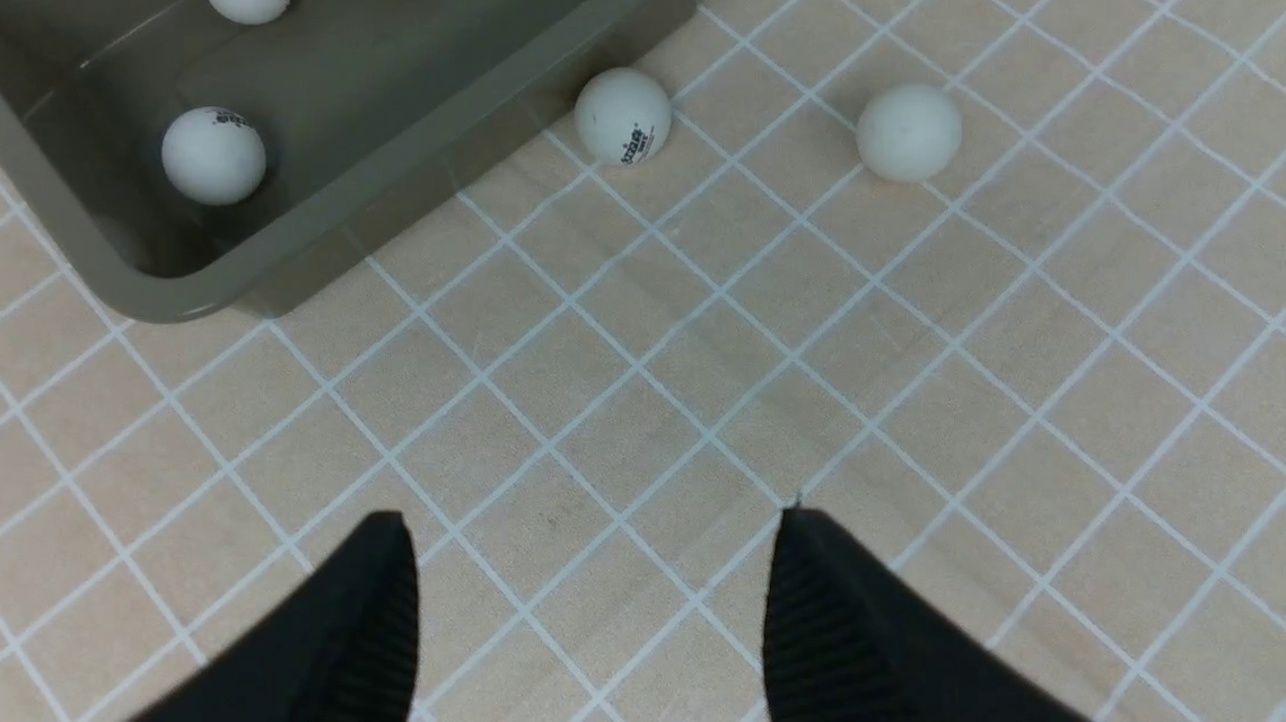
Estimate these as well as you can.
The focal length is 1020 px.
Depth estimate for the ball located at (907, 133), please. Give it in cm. 39.9
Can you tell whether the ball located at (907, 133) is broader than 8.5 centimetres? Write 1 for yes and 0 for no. 0
